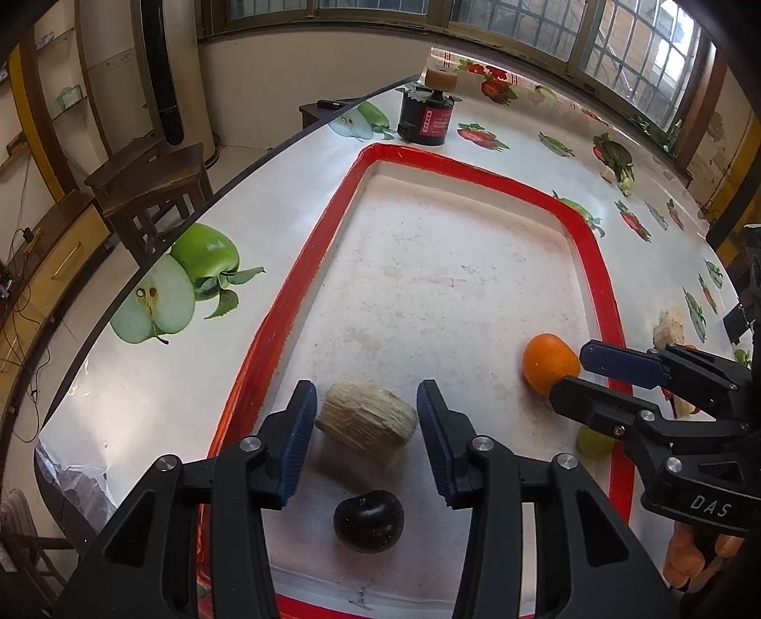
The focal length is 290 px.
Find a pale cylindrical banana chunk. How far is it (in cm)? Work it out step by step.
Position in the image: (360, 413)
Edge pixels: (326, 393), (406, 443)
Span in the image = sqrt((406 - 326)^2 + (443 - 393)^2) = 94 px
Actual span ≈ 3.6 cm
Depth = focal length * actual span / span in the image = 290 * 3.6 / 94 = 11.1 cm
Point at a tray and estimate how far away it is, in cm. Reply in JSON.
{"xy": [432, 265], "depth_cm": 18.6}
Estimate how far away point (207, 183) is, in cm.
89.1
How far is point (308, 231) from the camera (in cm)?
19.3
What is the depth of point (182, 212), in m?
1.229
